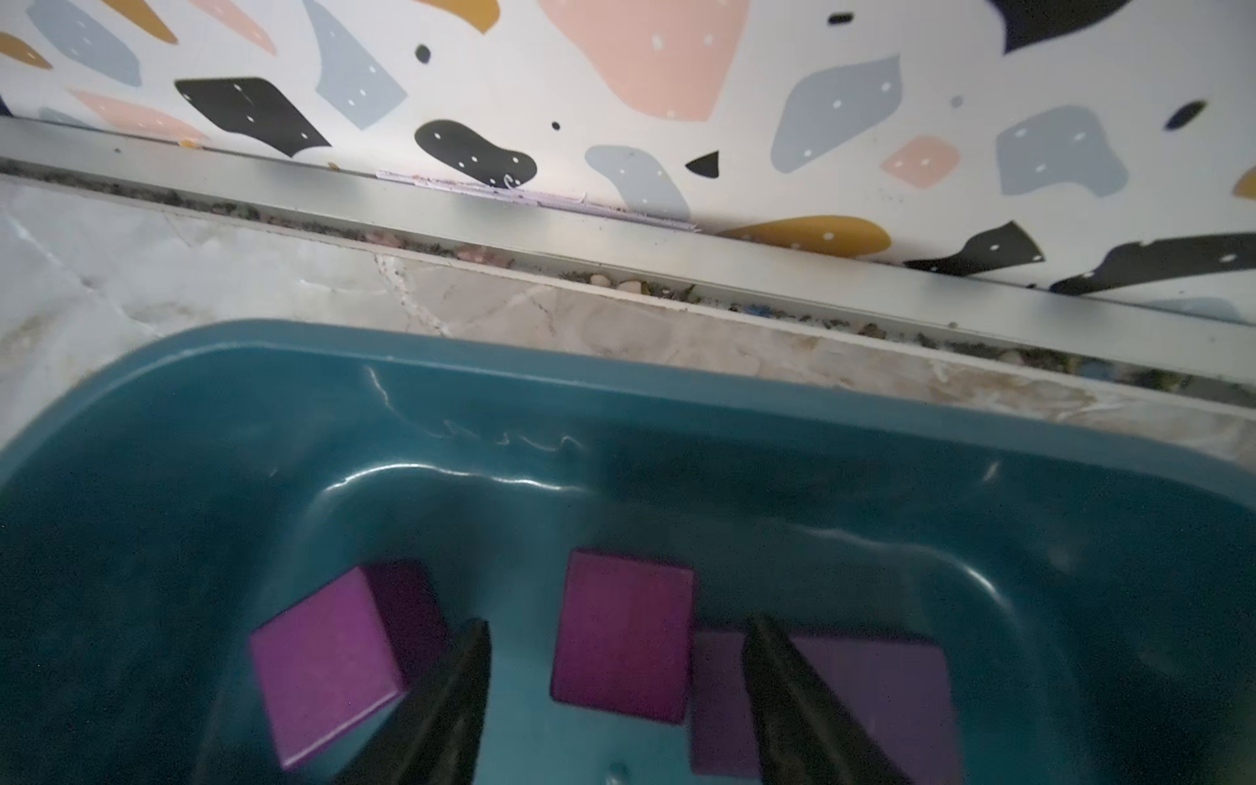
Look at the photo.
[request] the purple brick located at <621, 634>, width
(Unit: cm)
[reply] 3.0 cm
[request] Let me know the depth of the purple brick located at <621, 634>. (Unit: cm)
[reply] 9.9 cm
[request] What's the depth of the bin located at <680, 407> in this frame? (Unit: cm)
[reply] 7.9 cm
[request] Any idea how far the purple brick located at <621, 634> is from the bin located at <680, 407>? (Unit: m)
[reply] 0.053 m
